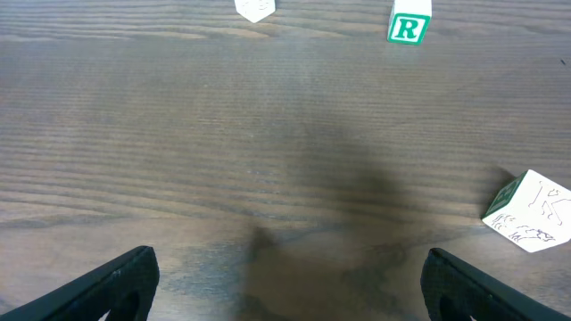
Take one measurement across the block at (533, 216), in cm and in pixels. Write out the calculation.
True size ≈ 4.0 cm
Opposite edges: (516, 243), (555, 183)
Size in pixels = sqrt((555 - 516)^2 + (243 - 183)^2) = 72 px
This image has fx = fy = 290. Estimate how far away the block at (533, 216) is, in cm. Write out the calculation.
Distance from the camera = focal length * true size / size in pixels = 290 * 4.0 / 72 = 16.1 cm
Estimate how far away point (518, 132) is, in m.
0.213
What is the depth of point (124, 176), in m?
0.213
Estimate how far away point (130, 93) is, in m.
0.253
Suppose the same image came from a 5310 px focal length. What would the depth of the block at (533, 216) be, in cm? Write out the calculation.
Distance from the camera = focal length * true size / size in pixels = 5310 * 4.0 / 72 = 295.0 cm
